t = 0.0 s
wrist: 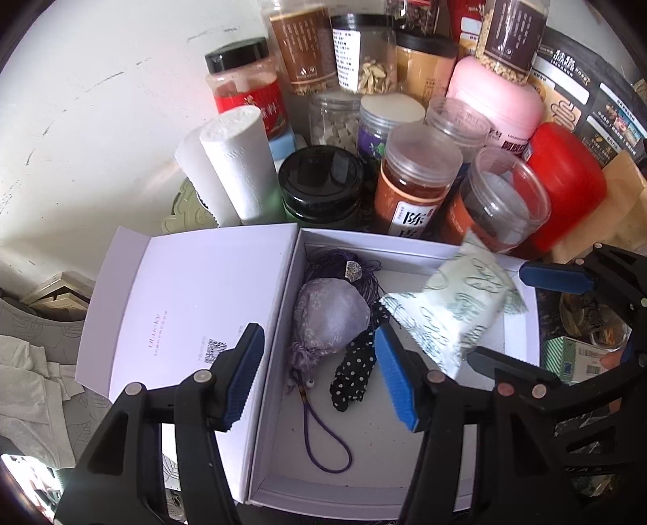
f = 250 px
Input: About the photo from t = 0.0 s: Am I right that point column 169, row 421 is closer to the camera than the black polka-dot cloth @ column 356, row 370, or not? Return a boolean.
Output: True
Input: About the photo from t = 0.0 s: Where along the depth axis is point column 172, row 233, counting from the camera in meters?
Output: Looks like 0.310 m.
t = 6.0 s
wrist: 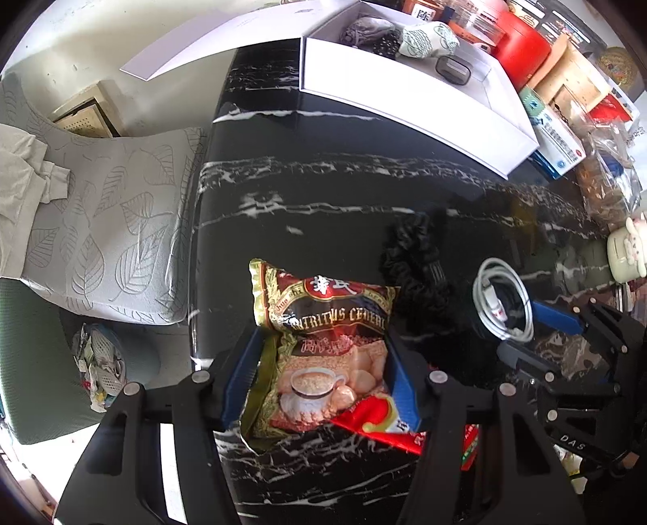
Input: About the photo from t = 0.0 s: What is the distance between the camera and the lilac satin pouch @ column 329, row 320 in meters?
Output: Roughly 0.205 m.
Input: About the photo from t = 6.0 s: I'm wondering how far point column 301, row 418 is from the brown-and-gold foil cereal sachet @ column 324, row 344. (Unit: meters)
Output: Roughly 0.031 m in a straight line.
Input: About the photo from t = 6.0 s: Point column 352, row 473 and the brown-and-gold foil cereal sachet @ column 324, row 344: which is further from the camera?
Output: It would be point column 352, row 473.
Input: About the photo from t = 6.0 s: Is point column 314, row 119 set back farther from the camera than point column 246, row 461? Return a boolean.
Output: True
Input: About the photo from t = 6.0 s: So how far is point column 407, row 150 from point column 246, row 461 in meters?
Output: About 0.292 m, straight-line.
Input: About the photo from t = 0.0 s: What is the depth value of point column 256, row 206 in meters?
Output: I'd estimate 0.245 m.
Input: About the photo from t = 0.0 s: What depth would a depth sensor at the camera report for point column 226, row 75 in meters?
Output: Somewhere near 0.184 m.
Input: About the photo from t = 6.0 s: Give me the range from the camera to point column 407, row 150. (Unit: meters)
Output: It's about 0.210 m away.
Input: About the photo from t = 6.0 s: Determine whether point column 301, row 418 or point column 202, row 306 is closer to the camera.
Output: point column 301, row 418
